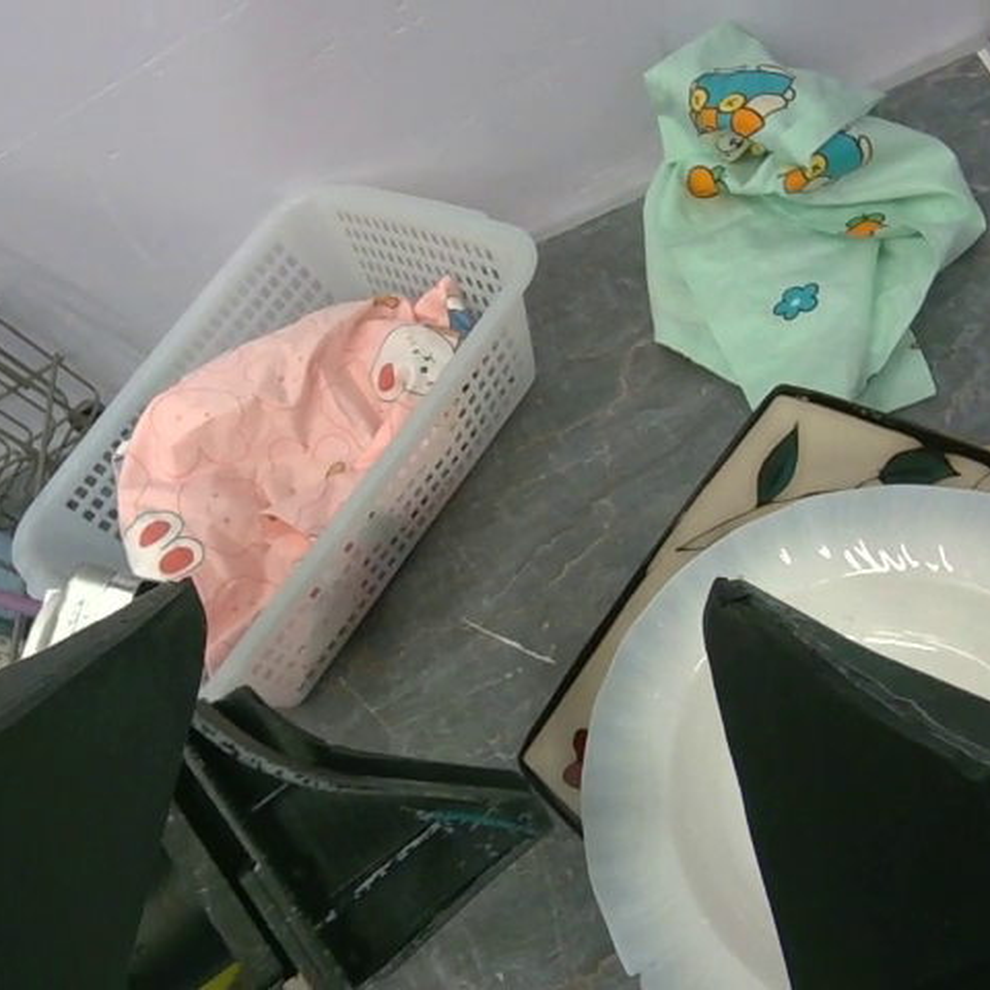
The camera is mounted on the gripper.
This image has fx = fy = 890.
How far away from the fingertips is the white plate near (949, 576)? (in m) Approximately 0.229 m.
